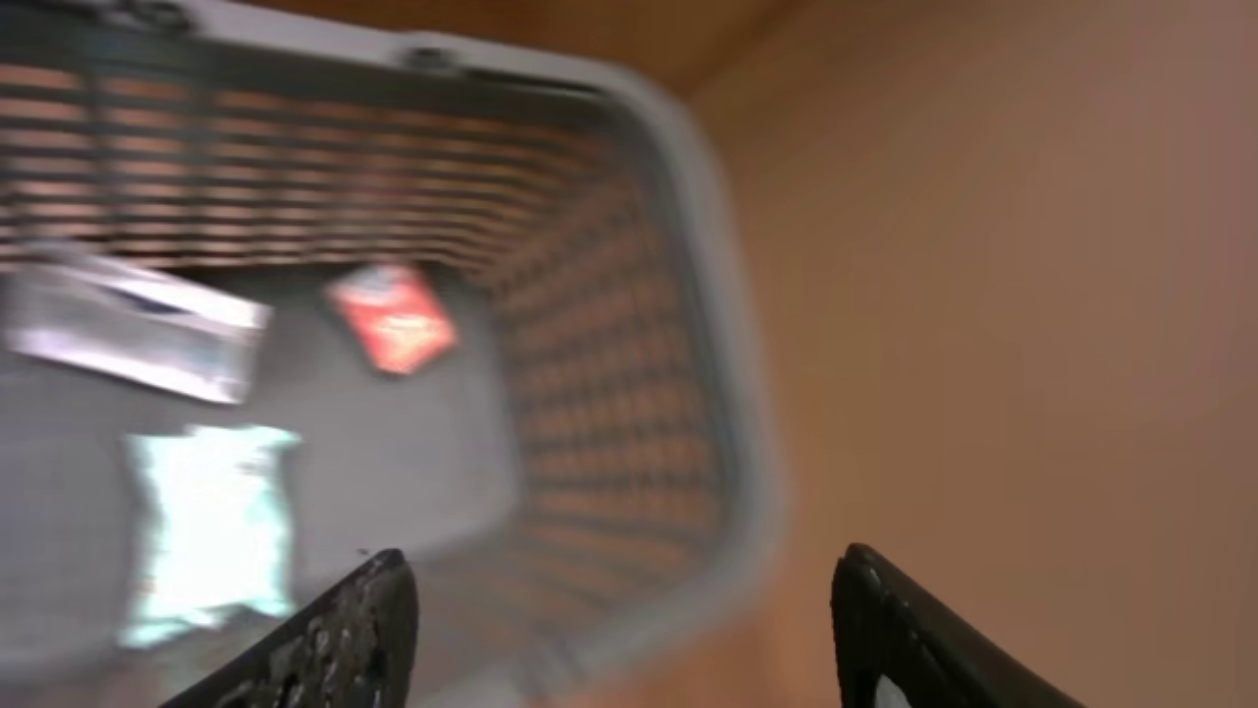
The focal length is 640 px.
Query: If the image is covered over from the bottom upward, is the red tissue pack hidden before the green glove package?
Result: no
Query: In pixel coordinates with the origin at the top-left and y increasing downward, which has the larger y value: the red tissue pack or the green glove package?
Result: the green glove package
